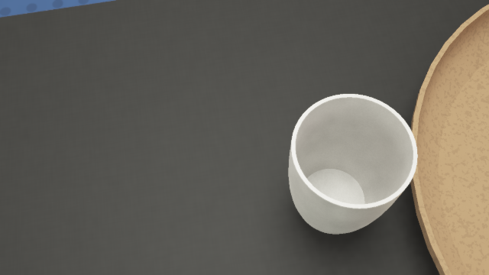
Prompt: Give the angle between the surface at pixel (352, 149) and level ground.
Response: 81 degrees

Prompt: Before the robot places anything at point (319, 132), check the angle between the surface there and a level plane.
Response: 86 degrees

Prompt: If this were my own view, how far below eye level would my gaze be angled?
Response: 65 degrees

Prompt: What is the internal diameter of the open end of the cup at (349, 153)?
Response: 52 millimetres

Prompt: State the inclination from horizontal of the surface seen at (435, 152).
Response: 29 degrees

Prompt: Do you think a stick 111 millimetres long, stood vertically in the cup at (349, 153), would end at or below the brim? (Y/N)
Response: N

